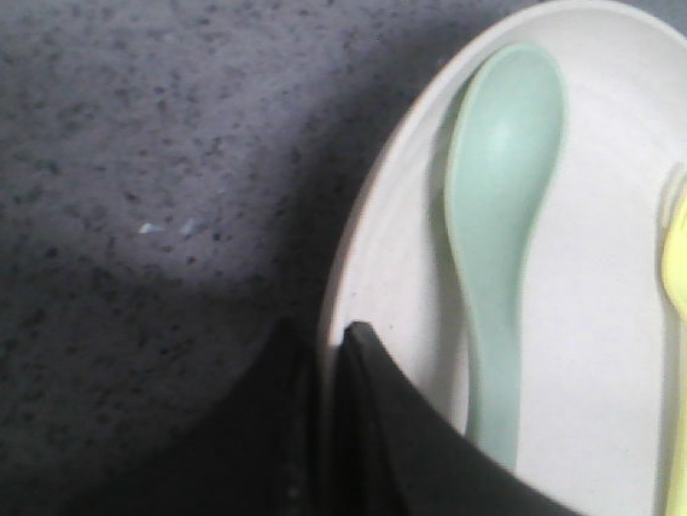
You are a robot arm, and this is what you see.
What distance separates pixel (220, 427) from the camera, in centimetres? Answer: The camera is 8.0 centimetres from pixel (220, 427).
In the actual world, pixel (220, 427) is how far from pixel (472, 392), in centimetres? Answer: Somewhere around 10.4 centimetres.
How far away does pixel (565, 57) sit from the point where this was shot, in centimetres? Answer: 18.1 centimetres or so.
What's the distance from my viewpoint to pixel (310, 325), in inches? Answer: I'd estimate 6.0 inches.
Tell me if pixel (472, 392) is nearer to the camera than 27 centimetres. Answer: Yes.
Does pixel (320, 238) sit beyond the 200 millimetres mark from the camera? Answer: No.
